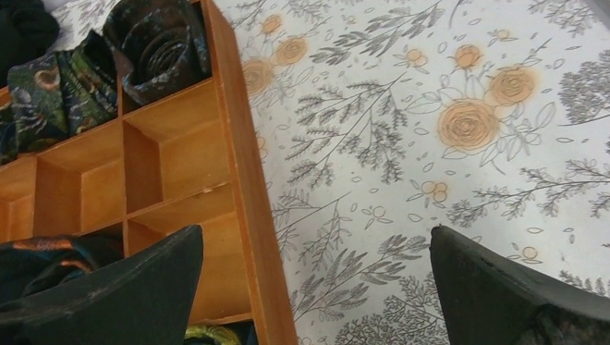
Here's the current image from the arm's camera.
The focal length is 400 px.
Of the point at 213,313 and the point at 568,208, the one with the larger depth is the point at 213,313.
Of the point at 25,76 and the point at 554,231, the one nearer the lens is the point at 554,231.
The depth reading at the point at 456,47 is 29.8 cm.
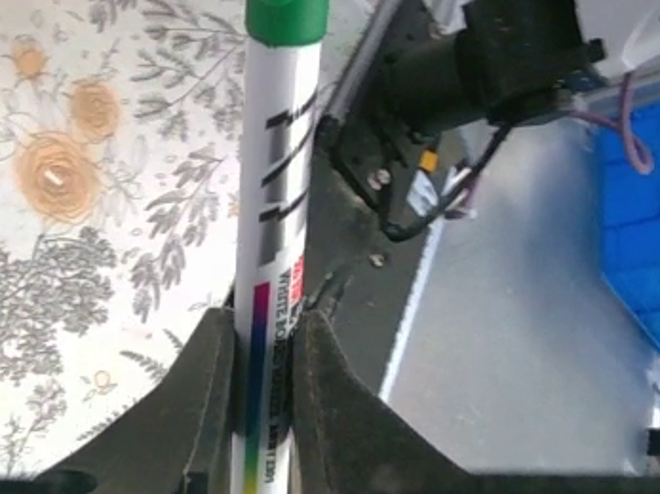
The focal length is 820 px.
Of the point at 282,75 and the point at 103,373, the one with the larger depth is the point at 103,373.
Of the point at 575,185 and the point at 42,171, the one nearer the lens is the point at 42,171.
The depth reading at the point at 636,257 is 79.8 cm.
